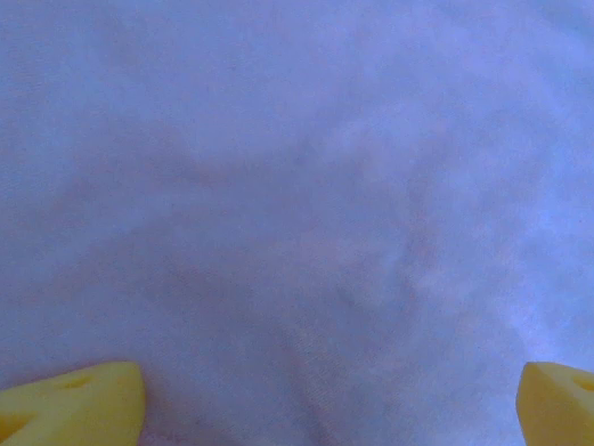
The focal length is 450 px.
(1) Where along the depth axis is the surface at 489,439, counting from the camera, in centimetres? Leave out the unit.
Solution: 12.7
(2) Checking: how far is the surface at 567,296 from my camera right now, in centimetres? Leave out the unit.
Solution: 14.2
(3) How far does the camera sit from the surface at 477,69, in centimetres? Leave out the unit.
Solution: 14.4
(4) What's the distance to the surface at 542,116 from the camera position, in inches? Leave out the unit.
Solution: 5.9
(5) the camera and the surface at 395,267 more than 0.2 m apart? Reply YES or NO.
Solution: NO
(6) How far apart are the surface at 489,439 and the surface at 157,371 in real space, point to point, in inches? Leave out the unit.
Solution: 3.8
